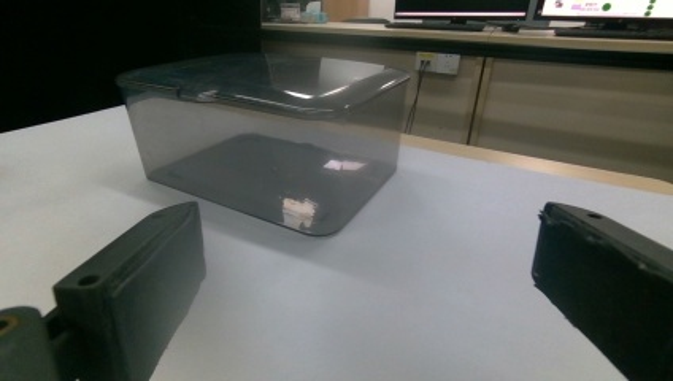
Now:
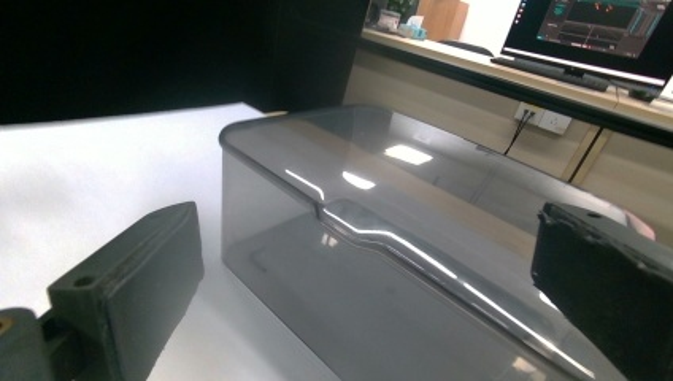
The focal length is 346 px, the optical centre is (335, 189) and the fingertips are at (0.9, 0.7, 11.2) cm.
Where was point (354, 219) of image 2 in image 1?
[197, 90]
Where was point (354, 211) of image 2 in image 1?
[198, 86]
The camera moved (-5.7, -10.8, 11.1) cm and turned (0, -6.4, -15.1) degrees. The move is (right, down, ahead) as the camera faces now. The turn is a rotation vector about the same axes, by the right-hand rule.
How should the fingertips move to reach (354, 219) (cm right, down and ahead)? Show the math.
Same point in image 1: (197, 90)
Lens distortion: small
Corrected for the turn = (197, 90) rotated by (0, 6.4, 15.1) degrees = (269, 67)
Disparity in y = 67 − 219 = -152 px
Pixels from centre = 67 − 189 = -122 px
Depth = (focal length × move down − pixels from centre × move ahead) ÷ disparity = (346 × (-10.8) − (-122) × 11.1) ÷ (-152) = (-3736.8 − (-1354.2)) ÷ (-152) = -2382.6 ÷ (-152) = 15.7 cm
Right of the camera = (x − centre x) × depth ÷ focal length = (354 − 335) × 15.7 ÷ 346 = 0.9 cm
Down from the camera = (y − centre y) × depth ÷ focal length = (219 − 189) × 15.7 ÷ 346 = 1.4 cm
From the fingertips = (right, down, depth) − fingertips = (0.9, 1.4, 15.7) − (0.9, 0.7, 11.2) = (0.0, 0.7, 4.5) cm
Between the fingers? no
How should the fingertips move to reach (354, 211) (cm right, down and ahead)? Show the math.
Same point in image 1: (198, 86)
Lens distortion: small
Corrected for the turn = (198, 86) rotated by (0, 6.4, 15.1) degrees = (271, 63)
Disparity in y = 63 − 211 = -148 px
Pixels from centre = 63 − 189 = -126 px
Depth = (focal length × move down − pixels from centre × move ahead) ÷ disparity = (346 × (-10.8) − (-126) × 11.1) ÷ (-148) = (-3736.8 − (-1398.6)) ÷ (-148) = -2338.2 ÷ (-148) = 15.8 cm
Right of the camera = (x − centre x) × depth ÷ focal length = (354 − 335) × 15.8 ÷ 346 = 0.9 cm
Down from the camera = (y − centre y) × depth ÷ focal length = (211 − 189) × 15.8 ÷ 346 = 1.0 cm
From the fingertips = (right, down, depth) − fingertips = (0.9, 1.0, 15.8) − (0.9, 0.7, 11.2) = (0.0, 0.3, 4.6) cm
Between the fingers? no
